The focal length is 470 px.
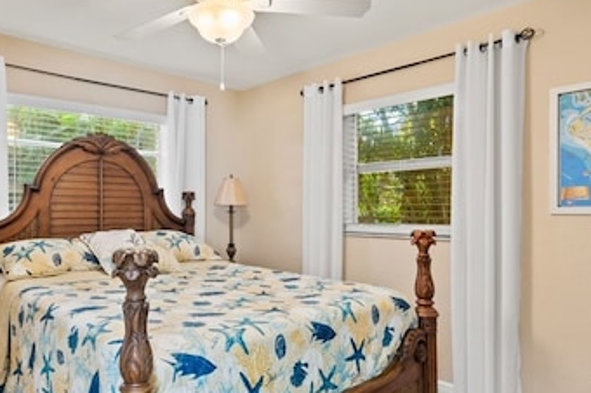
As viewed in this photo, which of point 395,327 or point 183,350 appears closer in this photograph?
point 183,350

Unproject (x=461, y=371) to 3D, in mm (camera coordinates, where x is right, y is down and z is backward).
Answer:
(1008, 1098, -3079)

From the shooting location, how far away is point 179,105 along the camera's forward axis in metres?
3.94

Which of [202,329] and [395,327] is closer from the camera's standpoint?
[202,329]

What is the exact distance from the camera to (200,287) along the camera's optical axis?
8.49ft

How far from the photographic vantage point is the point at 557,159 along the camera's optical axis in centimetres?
284

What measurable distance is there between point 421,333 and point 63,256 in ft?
7.09

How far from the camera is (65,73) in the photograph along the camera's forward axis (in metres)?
3.31

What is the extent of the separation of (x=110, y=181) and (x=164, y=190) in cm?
50

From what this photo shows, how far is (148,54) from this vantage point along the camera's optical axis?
11.6 feet

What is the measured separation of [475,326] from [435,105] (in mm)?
1470

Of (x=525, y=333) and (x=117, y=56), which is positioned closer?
(x=525, y=333)

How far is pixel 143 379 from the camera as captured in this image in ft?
4.16

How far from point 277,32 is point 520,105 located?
1.56 metres

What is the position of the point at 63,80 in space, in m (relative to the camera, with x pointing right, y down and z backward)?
(-1.74, -0.86, -3.31)

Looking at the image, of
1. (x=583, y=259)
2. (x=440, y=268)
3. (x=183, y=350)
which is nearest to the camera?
(x=183, y=350)

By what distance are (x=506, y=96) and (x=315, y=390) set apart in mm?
2043

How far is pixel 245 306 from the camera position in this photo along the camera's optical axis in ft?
6.80

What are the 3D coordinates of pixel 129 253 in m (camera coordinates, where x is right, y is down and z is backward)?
(-0.47, 0.16, -1.25)

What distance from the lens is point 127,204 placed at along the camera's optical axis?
3601 mm

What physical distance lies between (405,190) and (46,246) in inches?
99.7

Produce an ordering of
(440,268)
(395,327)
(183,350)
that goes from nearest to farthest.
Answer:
(183,350)
(395,327)
(440,268)

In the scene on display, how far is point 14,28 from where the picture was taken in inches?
115
